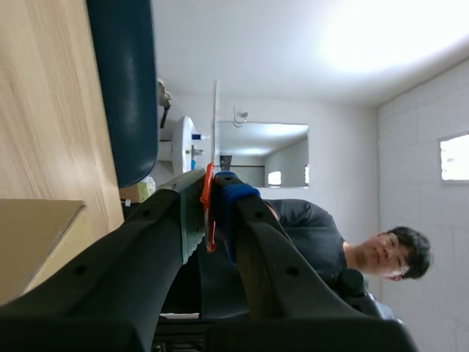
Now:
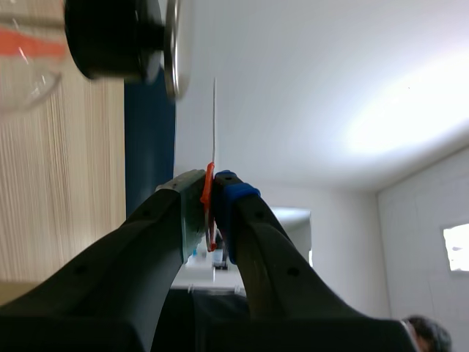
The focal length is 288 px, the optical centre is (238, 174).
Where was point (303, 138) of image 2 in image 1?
[302, 47]
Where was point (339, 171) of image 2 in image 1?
[340, 84]
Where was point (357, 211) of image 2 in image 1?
[355, 126]
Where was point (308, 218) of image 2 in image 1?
[305, 134]
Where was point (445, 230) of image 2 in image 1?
[442, 142]
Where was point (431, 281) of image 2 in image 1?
[422, 191]
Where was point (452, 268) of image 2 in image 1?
[444, 179]
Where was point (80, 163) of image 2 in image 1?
[32, 67]
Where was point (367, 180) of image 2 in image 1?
[368, 93]
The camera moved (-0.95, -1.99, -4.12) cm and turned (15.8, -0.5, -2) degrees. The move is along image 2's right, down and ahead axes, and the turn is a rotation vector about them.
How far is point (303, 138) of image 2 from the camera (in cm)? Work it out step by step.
Same point in image 1: (302, 47)
Lens distortion: small
Without the rotation = (302, 47) rotated by (-15.8, 0.5, 2) degrees = (302, 135)
Parallax in y = 135 − 138 = -3 px, too small to triangulate
Estimated depth ≈ 199.0 cm
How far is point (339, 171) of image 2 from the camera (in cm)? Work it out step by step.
Same point in image 1: (340, 84)
Lens distortion: small
Without the rotation = (340, 84) rotated by (-15.8, 0.5, 2) degrees = (340, 169)
Parallax in y = 169 − 171 = -2 px, too small to triangulate
Estimated depth ≈ 248.7 cm
